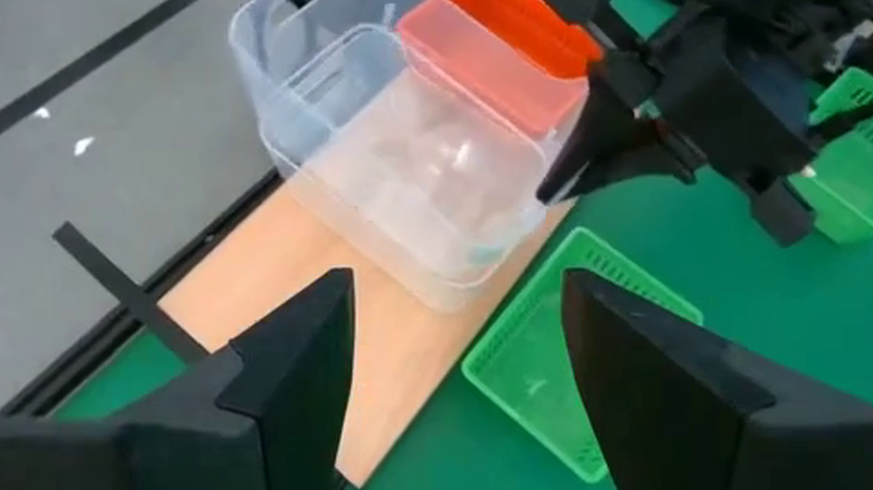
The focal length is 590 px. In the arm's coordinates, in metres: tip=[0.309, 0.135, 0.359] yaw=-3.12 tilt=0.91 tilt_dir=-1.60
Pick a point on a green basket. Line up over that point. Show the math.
Green basket: at (516, 366)
Going straight down, the gripper lands at: (389, 485)
Offset right in the picture ~ 0.098 m
Offset up in the picture ~ 0.085 m
Picture right, in the arm's axes = (cos(yaw), sin(yaw)) = (cos(-3.12), sin(-3.12)) = (-1.000, -0.022)
Picture up, in the arm's axes = (-sin(yaw), cos(yaw)) = (0.022, -1.000)
Move = offset right * picture right + offset up * picture up = 0.098 * (-1.000, -0.022) + 0.085 * (0.022, -1.000) = (-0.096, -0.087) m
Target = tip + move = (0.309, 0.135) + (-0.096, -0.087) = (0.213, 0.048) m
Length of the move = sqrt((-0.096)**2 + (-0.087)**2) = 0.130 m
Lined up before the move (within 0.02 m)? 0.130 >= 0.02, so no
